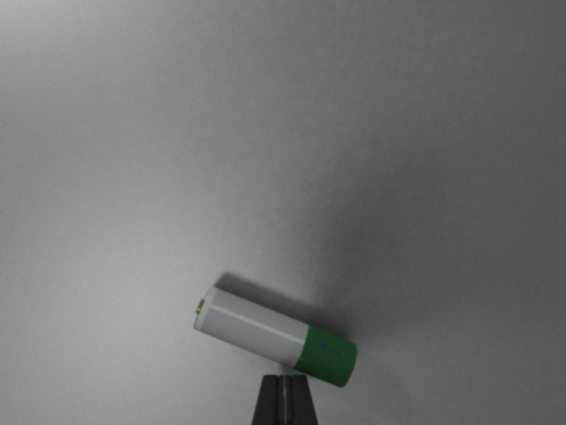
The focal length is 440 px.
how much to nudge the hand left or right for the point at (198, 94)
1. 2.7 centimeters right
2. 2.7 centimeters left
-> 2.
how much to nudge the hand left or right for the point at (232, 61)
-> 1.6 centimeters left
how much to nudge the hand left or right for the point at (72, 18)
1. 6.5 centimeters left
2. 6.5 centimeters right
-> 1.
To aim the TCP right at the battery, is that up or down in the image?
1. up
2. down
-> 1.
find the forward offset of the point at (72, 18) from the fingertips along the gripper's axis
-> 1.2 centimeters
How far must the end effector move forward until its tips are level with the point at (198, 94)?
-> 1.0 centimeters
